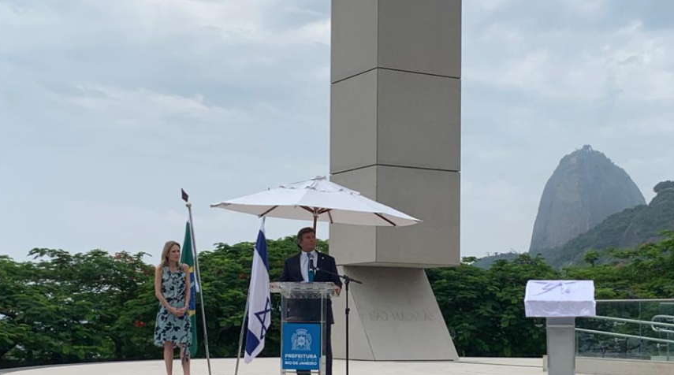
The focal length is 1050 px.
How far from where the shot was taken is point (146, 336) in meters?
20.0

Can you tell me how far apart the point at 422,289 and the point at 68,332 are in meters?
6.49

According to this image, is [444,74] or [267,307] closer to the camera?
[267,307]

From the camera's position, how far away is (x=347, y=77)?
17.5 m

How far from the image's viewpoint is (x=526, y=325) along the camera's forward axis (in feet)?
72.2

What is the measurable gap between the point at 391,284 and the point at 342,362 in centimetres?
210

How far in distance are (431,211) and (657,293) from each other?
9.96m

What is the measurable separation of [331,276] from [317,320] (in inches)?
28.4

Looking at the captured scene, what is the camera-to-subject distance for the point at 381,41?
55.4ft

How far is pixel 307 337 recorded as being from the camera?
31.4 ft

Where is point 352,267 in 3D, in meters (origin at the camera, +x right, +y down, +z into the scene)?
(0.26, 1.32, 17.42)

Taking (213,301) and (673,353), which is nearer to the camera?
(673,353)

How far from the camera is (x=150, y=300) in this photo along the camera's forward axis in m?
20.2

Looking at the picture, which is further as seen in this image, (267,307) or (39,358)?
(39,358)

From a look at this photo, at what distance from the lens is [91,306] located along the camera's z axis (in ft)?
65.4

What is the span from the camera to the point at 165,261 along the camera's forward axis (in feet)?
35.2

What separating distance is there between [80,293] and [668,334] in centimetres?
1174

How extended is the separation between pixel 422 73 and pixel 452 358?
4737 millimetres

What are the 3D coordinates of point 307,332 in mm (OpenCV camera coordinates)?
(-265, 1313, 9584)

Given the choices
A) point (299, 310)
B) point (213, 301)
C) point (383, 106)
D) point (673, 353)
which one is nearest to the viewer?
point (299, 310)

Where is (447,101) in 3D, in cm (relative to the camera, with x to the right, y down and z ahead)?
(183, -143, 1745)

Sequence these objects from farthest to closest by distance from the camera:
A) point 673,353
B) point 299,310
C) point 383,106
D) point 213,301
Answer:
point 213,301
point 383,106
point 673,353
point 299,310

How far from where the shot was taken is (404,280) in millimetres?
17756
